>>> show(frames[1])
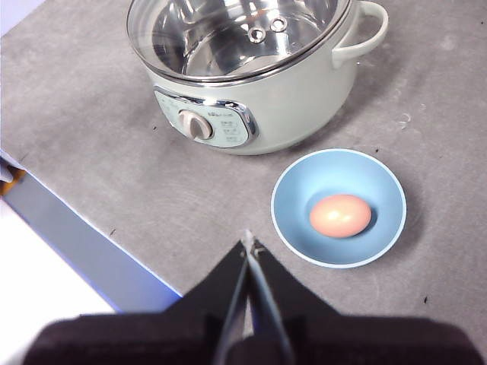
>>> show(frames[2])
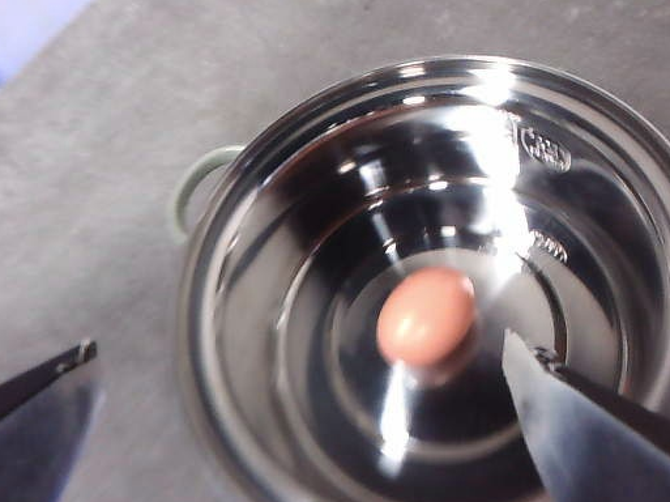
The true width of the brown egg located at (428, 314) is 2 inches.
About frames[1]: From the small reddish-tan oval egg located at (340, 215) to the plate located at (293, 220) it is 2 inches.
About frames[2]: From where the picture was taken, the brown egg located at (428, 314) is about 12 inches away.
